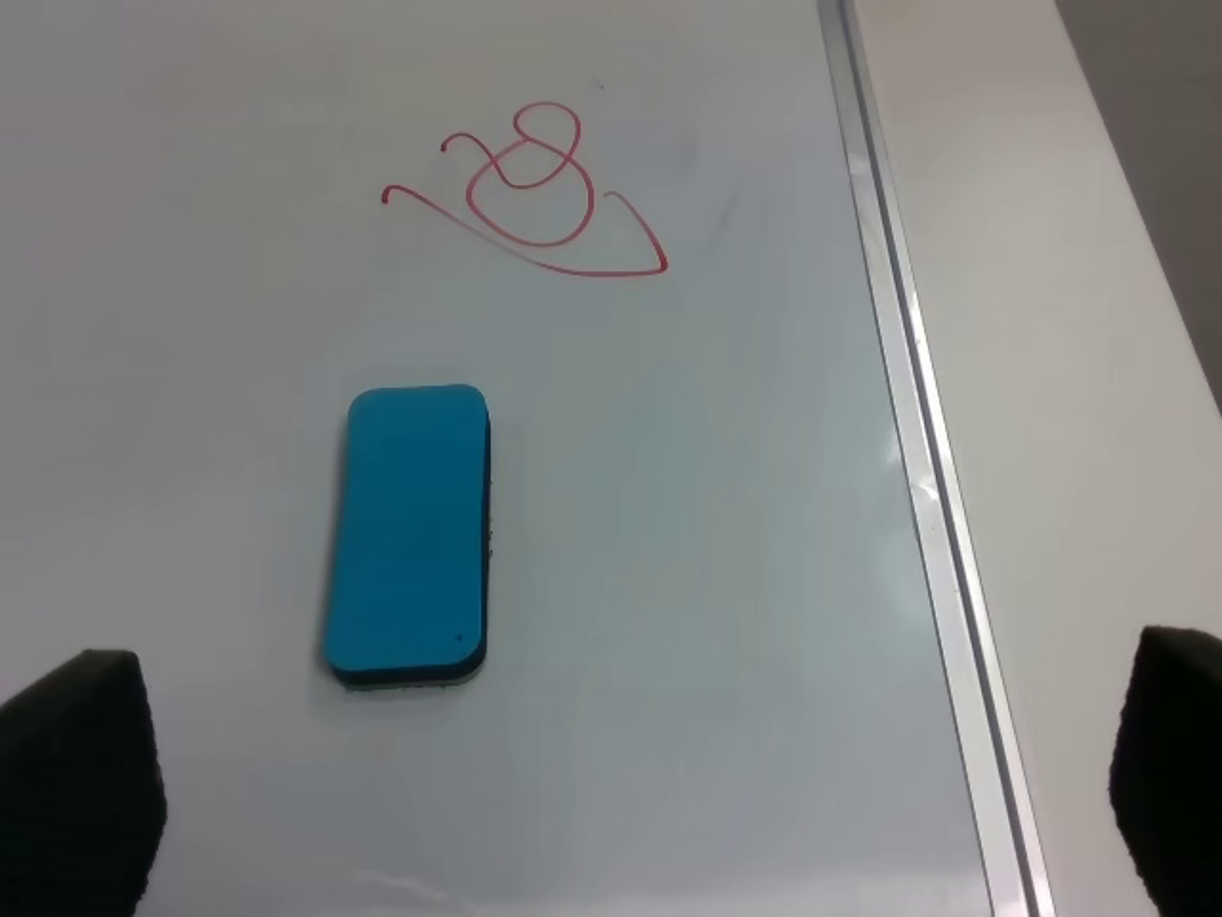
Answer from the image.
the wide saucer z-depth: not in this picture
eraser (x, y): column 411, row 533
